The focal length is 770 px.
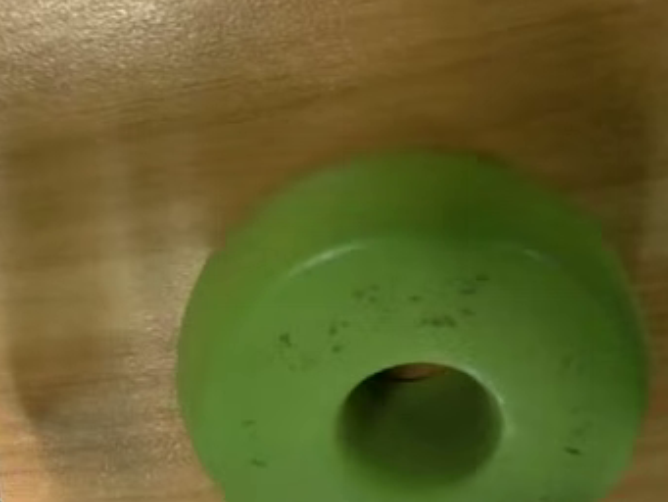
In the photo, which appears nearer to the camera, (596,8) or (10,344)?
(596,8)

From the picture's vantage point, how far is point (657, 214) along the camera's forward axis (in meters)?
0.09

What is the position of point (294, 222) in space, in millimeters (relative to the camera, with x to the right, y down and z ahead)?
(-4, -3, 78)

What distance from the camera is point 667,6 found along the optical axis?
8.0cm

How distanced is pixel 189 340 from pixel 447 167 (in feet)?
0.11

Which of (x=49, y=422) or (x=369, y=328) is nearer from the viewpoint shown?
(x=369, y=328)

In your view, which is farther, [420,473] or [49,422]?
[49,422]

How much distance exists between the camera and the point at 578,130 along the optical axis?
0.09 m

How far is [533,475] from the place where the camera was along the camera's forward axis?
86mm

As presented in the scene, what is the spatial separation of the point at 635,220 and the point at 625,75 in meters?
0.02

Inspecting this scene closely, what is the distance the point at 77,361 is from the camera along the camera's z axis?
0.337 feet

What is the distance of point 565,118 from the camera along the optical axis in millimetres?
86

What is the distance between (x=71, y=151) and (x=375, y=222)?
3.9 centimetres

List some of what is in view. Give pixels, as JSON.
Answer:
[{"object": "light green ring", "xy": [539, 473]}]

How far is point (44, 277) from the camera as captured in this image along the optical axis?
9.6 centimetres

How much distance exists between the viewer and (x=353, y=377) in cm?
7.9

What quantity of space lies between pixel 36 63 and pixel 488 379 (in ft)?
0.20

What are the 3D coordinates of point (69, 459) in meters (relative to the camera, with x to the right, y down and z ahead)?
(-0.038, 0.030, 0.111)
